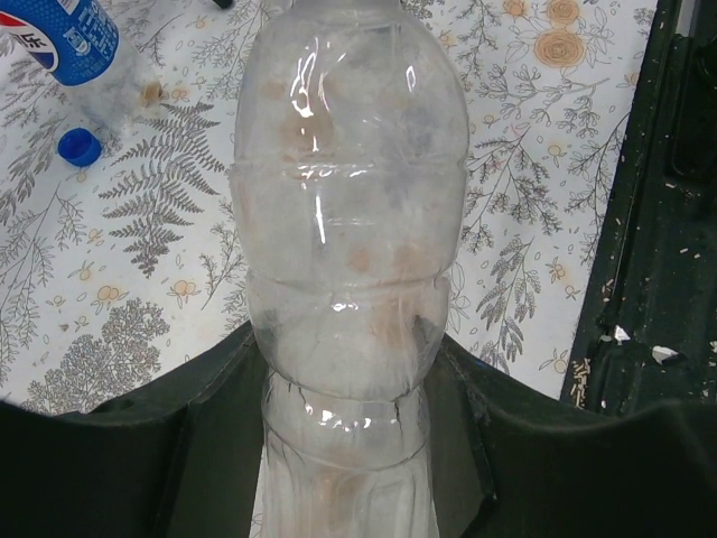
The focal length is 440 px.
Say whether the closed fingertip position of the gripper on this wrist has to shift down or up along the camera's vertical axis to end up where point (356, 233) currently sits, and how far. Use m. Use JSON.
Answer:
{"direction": "up", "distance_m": 0.026}

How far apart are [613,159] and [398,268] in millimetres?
304

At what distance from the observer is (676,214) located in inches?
12.08

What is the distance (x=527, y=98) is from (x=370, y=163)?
0.310 meters

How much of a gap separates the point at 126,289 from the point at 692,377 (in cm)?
39.0

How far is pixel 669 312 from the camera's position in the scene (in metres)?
0.288

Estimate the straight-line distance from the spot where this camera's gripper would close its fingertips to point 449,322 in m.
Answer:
0.162

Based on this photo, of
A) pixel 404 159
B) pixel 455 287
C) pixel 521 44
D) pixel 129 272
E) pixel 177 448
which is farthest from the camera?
pixel 521 44

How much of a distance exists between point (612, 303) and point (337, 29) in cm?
27.9

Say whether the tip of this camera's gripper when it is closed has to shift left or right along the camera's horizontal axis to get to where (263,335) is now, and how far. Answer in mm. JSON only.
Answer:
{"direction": "left", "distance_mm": 19}

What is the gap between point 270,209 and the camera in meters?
0.095

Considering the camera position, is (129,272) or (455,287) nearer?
(455,287)

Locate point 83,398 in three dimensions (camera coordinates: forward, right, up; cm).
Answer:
(30.4, -18.6, -8.7)

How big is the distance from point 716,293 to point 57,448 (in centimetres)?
36.4

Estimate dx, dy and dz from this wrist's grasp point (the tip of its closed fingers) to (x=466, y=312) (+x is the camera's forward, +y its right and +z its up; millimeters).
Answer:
(147, 80, -8)

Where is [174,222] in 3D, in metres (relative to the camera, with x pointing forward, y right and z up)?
(0.340, -0.136, 0.039)

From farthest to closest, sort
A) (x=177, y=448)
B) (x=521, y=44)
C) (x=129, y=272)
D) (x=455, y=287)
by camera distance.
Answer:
(x=521, y=44) > (x=129, y=272) > (x=455, y=287) > (x=177, y=448)

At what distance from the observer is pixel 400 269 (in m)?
0.094

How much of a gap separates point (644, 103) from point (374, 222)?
350mm

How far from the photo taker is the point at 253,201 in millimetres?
98

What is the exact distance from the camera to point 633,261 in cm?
30.1

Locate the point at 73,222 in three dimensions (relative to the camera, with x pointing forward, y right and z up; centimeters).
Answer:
(35.0, -22.2, 4.1)

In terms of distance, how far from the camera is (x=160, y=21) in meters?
0.409

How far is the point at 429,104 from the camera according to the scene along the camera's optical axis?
0.314ft

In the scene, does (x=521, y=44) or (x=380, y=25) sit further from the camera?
(x=521, y=44)

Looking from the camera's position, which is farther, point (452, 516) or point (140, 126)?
point (140, 126)

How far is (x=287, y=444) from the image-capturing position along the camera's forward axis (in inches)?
4.28
